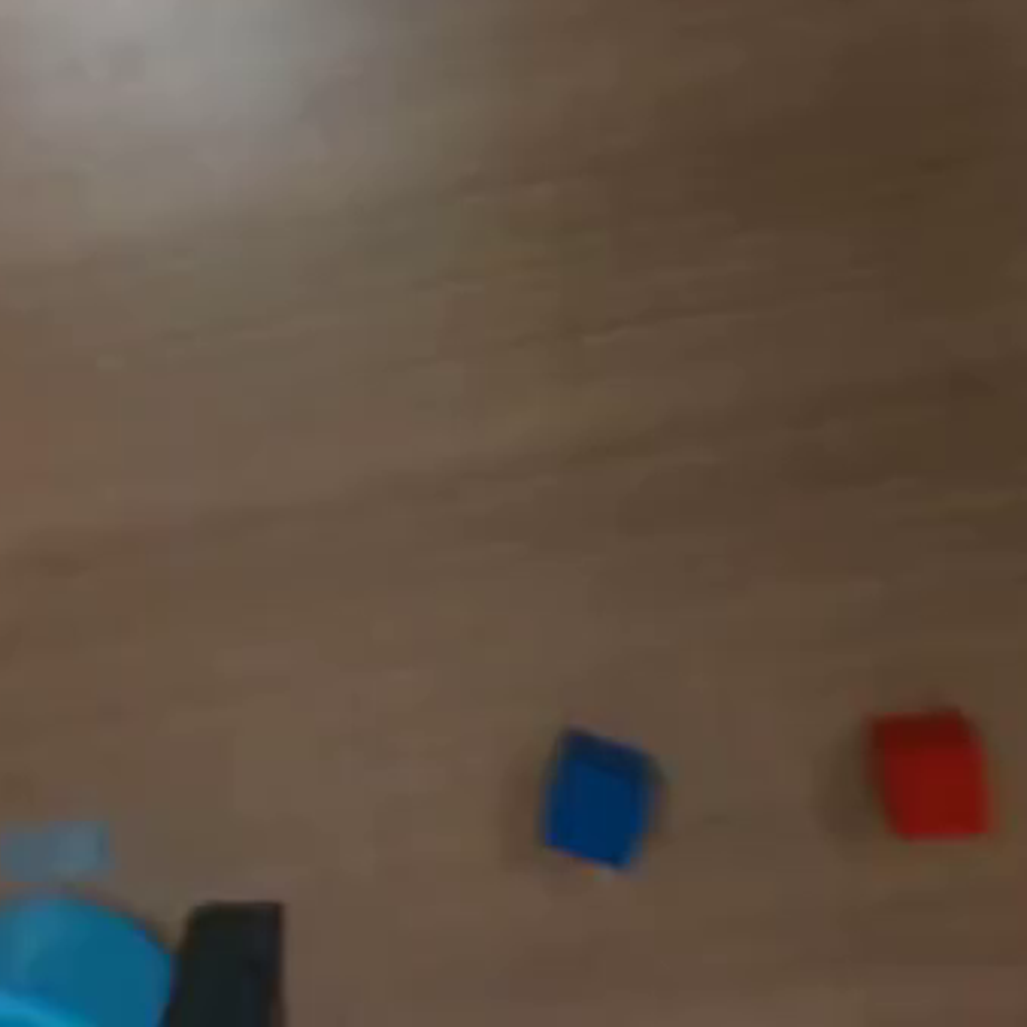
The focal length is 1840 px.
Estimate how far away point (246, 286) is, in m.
0.521
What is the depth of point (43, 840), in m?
0.545
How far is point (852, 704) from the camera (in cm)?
52.4
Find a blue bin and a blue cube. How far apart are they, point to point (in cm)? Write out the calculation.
Blue bin: pixel (49, 958), depth ≈ 50.0 cm
Blue cube: pixel (601, 792), depth ≈ 50.4 cm
Offset across the image ≈ 15.4 cm
Depth offset = 50.4 - 50.0 = 0.4 cm
Distance = √(offset across the image² + depth offset²) = √(15.4² + 0.4²) = 15.4 cm
